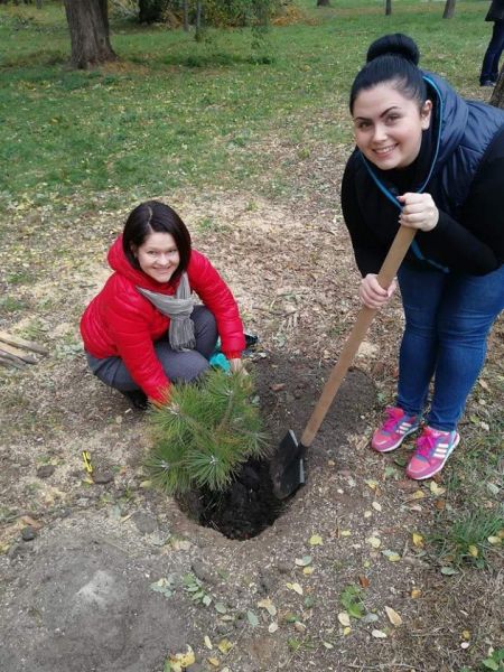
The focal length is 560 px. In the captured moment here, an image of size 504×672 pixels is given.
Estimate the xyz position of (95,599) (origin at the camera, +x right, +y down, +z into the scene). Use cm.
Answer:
(-55, 93, 199)

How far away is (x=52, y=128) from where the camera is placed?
7203 mm

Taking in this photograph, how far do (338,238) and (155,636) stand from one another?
3.24m

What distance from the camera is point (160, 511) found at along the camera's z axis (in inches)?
94.7

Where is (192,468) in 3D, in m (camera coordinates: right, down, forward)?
(-0.24, 0.54, 2.29)

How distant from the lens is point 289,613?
209 cm

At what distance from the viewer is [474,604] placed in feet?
6.81

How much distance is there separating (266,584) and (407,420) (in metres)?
1.01

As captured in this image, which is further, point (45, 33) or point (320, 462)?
point (45, 33)

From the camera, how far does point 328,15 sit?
70.9 feet

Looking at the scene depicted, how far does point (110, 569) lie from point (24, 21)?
72.2 ft

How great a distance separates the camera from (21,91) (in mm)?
9227

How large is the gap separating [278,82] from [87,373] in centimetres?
771

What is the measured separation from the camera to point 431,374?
100.0 inches

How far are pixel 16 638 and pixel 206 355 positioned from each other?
150 cm

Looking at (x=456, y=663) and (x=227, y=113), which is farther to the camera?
(x=227, y=113)

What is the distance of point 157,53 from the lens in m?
12.3

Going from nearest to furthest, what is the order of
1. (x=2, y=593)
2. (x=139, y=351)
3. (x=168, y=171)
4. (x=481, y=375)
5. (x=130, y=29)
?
(x=2, y=593)
(x=139, y=351)
(x=481, y=375)
(x=168, y=171)
(x=130, y=29)

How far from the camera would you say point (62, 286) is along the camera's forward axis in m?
4.01

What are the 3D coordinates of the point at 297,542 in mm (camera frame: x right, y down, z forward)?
(185, 842, 2295)

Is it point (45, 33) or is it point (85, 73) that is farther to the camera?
point (45, 33)

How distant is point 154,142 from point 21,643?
5671 mm

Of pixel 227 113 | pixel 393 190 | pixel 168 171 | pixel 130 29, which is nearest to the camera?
pixel 393 190
